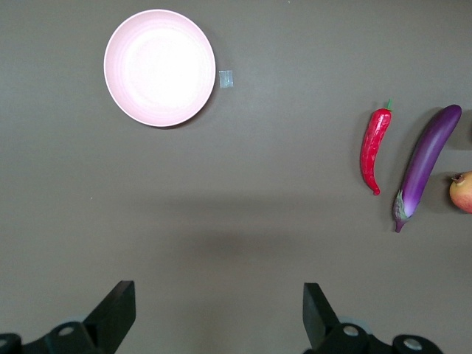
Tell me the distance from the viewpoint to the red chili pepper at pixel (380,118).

49.8 cm.

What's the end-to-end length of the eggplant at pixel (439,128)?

22.4 cm.

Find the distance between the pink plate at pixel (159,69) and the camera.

51.1 cm.

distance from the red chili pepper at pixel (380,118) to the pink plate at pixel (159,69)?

40.1 cm.

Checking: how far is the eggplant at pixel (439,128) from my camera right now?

49.5 cm.

